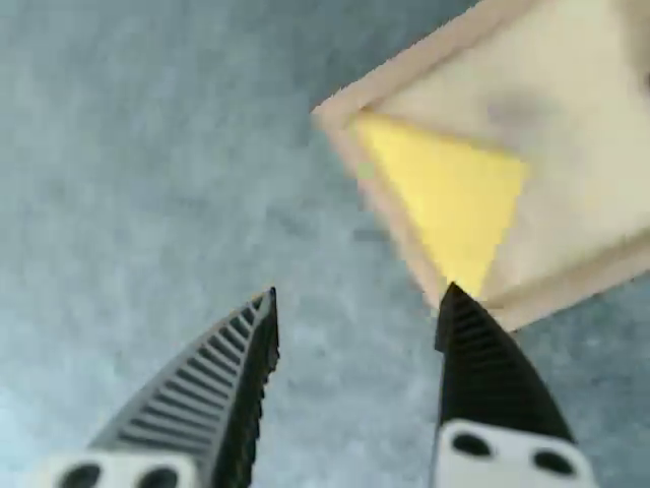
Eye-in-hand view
What's the spatial distance between point (x=427, y=402) and point (x=599, y=107) in cm?
Answer:
14.5 cm
Quick one: depth of point (x=601, y=53) in cm?
Answer:
16.3 cm
the depth at point (x=103, y=234) in cm?
Answer:
20.2 cm
Compute the depth of point (x=356, y=419) in camera coordinates. I need it in cm.
Answer:
22.7 cm
i need the depth for point (x=599, y=107)
I need it in cm.
Answer:
16.9 cm
How far is point (x=427, y=402) from me, looking through this camera in cm?
Answer:
22.1 cm
